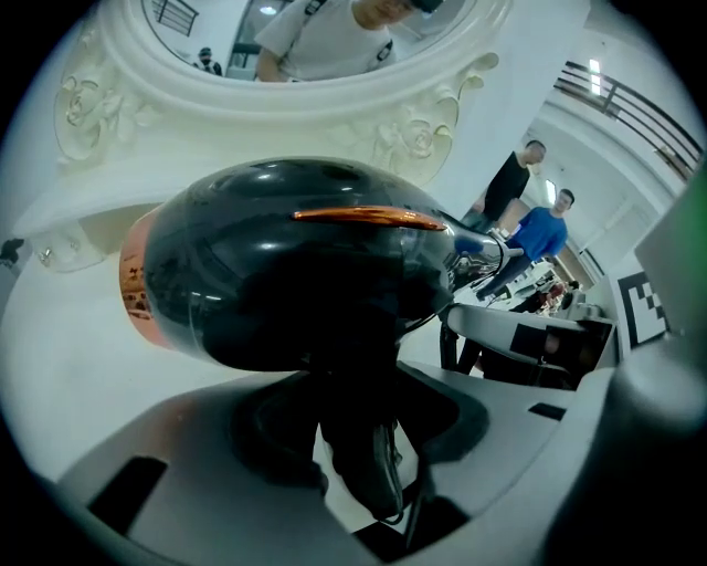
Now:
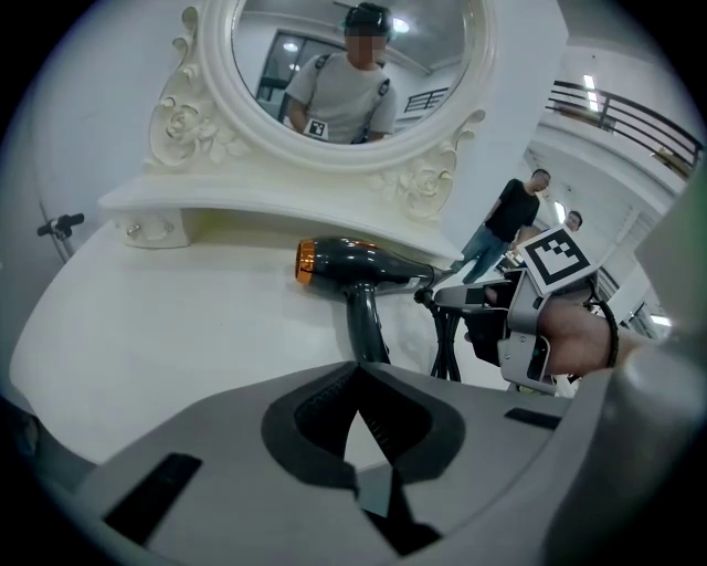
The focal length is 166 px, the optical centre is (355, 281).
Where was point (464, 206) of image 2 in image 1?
[463, 175]
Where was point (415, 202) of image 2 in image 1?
[401, 166]
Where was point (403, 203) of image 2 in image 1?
[385, 167]
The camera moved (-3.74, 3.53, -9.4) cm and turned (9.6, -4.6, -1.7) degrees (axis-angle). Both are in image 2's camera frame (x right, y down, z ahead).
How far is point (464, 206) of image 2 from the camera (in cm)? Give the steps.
In image 1: (463, 175)
Lens distortion: too large to triangulate
Depth by eye ≈ 45.4 cm
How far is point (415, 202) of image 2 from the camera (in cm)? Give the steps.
In image 1: (401, 166)
Lens distortion: too large to triangulate
Depth by eye ≈ 36.9 cm
